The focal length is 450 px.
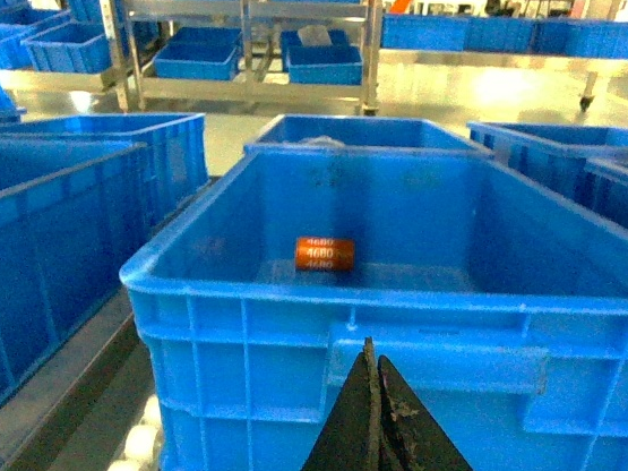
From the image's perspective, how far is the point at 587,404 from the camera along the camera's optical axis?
23.9 centimetres

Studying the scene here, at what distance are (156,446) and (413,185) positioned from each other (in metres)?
0.437

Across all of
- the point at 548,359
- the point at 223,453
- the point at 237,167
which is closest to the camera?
the point at 548,359

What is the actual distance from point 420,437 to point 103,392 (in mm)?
400

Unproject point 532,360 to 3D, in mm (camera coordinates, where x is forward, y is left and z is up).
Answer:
(208, -102, -59)

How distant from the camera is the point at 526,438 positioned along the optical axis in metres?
0.249

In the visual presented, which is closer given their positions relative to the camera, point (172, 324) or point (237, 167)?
point (172, 324)

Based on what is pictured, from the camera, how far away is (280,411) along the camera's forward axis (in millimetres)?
241

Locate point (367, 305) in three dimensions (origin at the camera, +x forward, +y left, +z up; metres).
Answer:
(0.209, -0.024, -0.032)

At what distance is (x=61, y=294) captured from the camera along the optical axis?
1.473ft

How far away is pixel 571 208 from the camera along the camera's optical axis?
1.247 feet

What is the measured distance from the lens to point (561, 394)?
236mm

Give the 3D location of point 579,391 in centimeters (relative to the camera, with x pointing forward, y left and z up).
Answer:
(23.5, -14.1, -8.3)

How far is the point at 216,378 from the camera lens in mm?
236

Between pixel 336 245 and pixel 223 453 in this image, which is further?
pixel 336 245

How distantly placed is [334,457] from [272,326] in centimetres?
16.0

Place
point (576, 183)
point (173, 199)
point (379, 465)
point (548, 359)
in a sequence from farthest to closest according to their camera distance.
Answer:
1. point (173, 199)
2. point (576, 183)
3. point (548, 359)
4. point (379, 465)

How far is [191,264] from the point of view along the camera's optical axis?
0.317 meters

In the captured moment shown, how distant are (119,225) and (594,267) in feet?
1.703

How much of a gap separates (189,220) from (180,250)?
32mm

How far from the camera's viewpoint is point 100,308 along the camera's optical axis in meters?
0.523

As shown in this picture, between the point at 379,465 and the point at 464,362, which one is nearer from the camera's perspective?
the point at 379,465

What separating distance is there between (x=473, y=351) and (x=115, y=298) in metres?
0.416
